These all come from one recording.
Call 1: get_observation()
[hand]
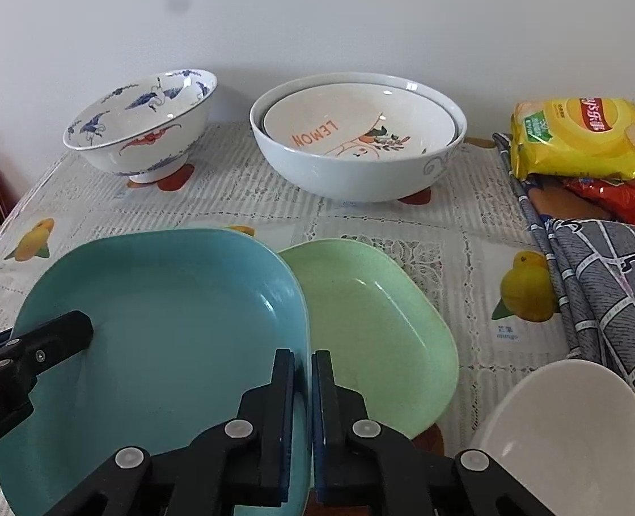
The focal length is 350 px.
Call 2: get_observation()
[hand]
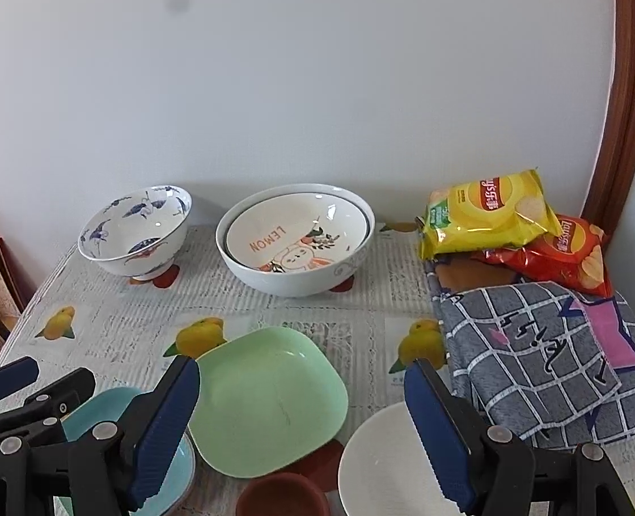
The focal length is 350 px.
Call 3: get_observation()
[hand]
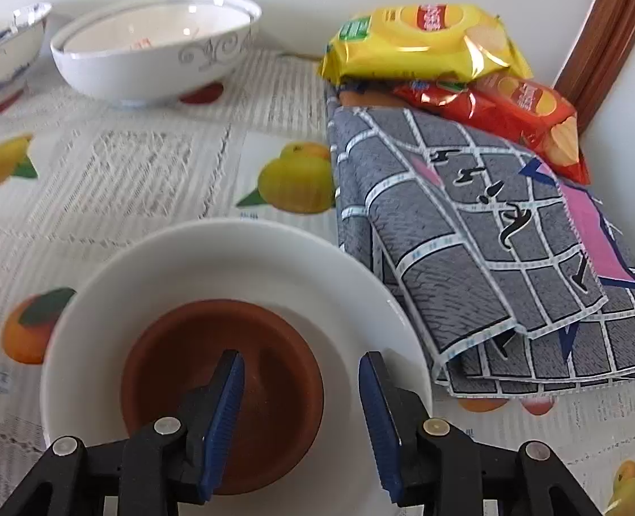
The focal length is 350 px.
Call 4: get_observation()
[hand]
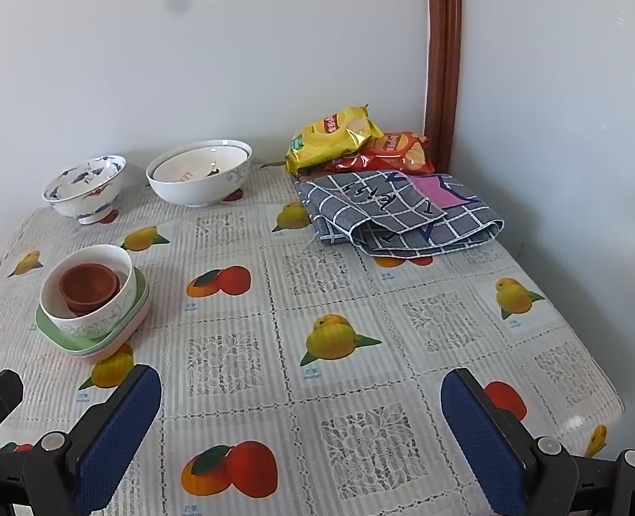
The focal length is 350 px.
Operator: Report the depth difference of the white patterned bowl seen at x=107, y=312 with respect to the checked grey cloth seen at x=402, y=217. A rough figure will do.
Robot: -18 centimeters
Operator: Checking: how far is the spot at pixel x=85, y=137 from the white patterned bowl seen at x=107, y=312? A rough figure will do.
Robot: 51 centimeters
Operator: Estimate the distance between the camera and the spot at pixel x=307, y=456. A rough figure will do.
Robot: 26 centimeters
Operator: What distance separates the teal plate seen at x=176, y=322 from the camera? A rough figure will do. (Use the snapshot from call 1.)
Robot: 15 centimeters
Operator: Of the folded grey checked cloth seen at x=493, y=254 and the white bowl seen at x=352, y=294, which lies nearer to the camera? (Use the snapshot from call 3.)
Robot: The white bowl
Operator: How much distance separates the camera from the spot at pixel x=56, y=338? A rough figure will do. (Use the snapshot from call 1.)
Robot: 12 centimeters
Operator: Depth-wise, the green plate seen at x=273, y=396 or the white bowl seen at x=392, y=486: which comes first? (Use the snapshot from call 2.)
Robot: The white bowl
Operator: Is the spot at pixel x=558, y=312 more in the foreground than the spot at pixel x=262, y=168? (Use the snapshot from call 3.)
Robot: Yes
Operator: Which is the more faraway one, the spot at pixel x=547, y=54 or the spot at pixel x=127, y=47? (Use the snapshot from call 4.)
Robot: The spot at pixel x=127, y=47
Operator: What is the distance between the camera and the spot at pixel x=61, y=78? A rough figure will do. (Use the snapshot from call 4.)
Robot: 50 centimeters
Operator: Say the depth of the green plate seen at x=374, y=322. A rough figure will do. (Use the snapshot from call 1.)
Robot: 23 centimeters
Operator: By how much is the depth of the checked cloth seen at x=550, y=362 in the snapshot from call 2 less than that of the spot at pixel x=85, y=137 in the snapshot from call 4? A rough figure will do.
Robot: 31 centimeters
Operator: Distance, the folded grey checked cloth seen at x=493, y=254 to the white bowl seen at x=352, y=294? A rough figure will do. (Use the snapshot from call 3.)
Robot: 10 centimeters
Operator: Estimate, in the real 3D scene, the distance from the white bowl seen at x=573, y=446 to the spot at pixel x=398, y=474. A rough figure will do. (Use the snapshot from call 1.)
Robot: 17 centimeters
